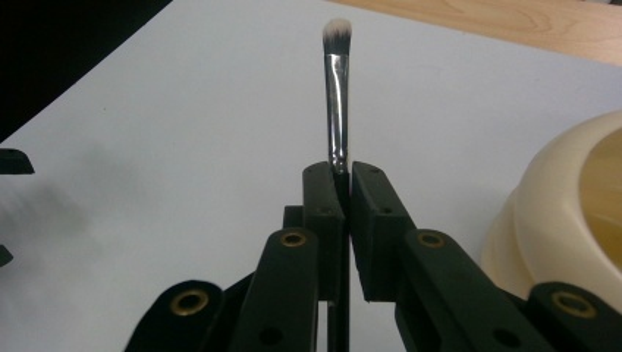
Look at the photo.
the spot at [542, 143] compared to the spot at [209, 78], nearer	the spot at [542, 143]
camera proximity the spot at [154, 153] vs the spot at [539, 115]	the spot at [539, 115]
further back: the spot at [145, 266] or the spot at [77, 150]	the spot at [77, 150]
depth reading for the spot at [181, 201]	28 centimeters
3D distance between the spot at [181, 201] and the spot at [209, 78]	15 centimeters
